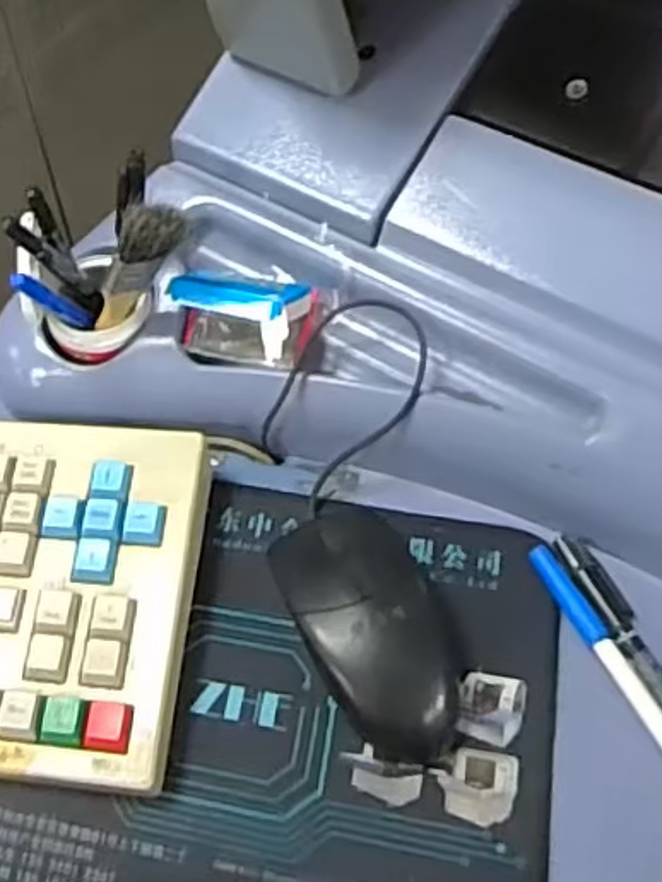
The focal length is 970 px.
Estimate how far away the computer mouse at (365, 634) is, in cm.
41.8
